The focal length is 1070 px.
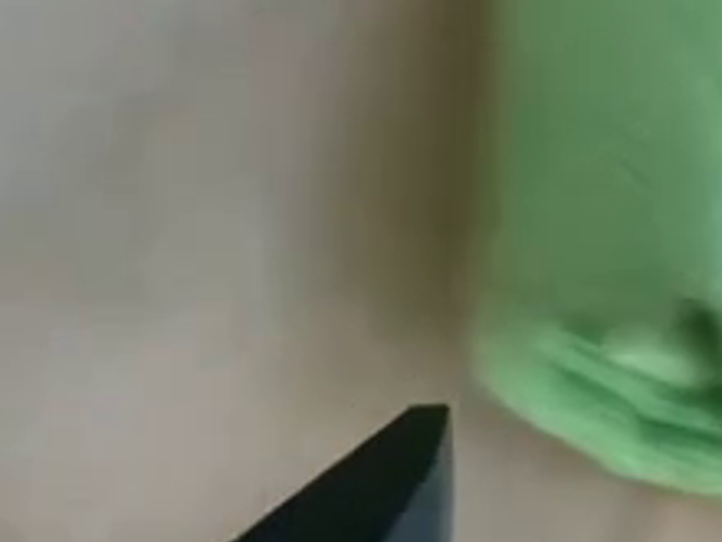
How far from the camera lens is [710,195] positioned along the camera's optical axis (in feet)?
0.446

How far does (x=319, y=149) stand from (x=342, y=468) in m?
0.060

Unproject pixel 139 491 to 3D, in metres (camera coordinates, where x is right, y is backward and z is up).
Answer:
(-0.023, -0.120, -0.024)

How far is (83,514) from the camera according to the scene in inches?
4.60

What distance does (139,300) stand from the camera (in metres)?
0.126

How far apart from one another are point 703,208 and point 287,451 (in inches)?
2.41

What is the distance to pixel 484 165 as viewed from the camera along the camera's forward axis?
151mm

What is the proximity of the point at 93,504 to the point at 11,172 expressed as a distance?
0.037 m

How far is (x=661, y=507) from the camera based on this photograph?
147mm

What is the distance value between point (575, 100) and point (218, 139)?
0.048 metres

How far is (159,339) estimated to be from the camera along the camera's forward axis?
125 millimetres

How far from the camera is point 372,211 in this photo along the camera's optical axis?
141 millimetres

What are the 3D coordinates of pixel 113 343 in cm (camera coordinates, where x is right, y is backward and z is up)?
(-2.7, -12.3, -0.8)

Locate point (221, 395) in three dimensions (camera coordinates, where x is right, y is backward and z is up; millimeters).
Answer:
(-15, -126, -14)

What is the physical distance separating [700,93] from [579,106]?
17 millimetres

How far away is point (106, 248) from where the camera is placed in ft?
0.413

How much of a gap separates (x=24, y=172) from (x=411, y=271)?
0.158ft

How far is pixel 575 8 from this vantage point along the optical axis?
0.147 meters
